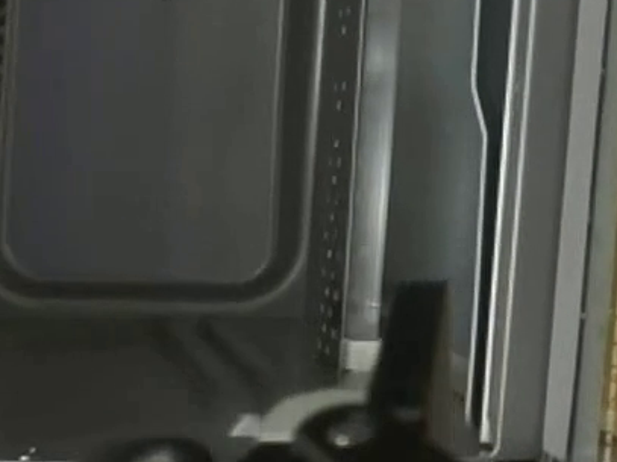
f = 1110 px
How far apart are the spot at pixel column 249, row 64 and the spot at pixel column 6, row 280 in real space, point to point? I need it in m. Number only.
Answer: 0.139
Which one is deeper in the image, the spot at pixel column 8, row 134 or the spot at pixel column 543, row 396?
Answer: spot at pixel column 8, row 134
Depth of the spot at pixel column 570, row 226 from the viewer? I need it in m. Number only.
Answer: 0.284
Give me the depth of the spot at pixel column 244, row 282. I need it in m. Number only.
Answer: 0.518
The spot at pixel column 32, row 223 is how far from the camera? I need it in m. Number only.
Answer: 0.519
How far off is the spot at pixel column 249, row 64 from whoever took this picture? I need it in m. Number only.
Answer: 0.514
Measure how far the spot at pixel column 244, row 282 and the spot at pixel column 32, row 223 are from each other. I need it in m. Number only.
Answer: 0.093
